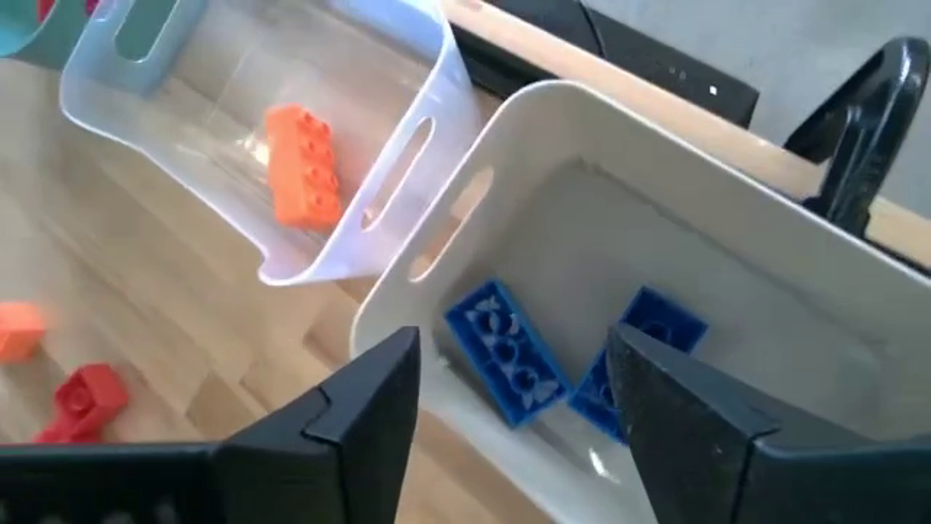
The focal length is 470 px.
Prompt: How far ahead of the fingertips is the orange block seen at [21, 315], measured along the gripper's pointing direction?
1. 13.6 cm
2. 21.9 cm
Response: 2.

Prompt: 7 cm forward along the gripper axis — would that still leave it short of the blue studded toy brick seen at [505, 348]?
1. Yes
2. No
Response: 1.

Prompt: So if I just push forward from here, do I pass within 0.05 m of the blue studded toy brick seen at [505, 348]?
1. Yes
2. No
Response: 2.

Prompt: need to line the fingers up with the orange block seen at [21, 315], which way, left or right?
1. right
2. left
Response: 2.

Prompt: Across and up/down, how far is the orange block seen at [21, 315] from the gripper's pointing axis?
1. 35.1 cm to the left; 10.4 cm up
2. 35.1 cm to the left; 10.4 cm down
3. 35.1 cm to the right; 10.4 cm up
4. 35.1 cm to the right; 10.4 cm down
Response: 2.

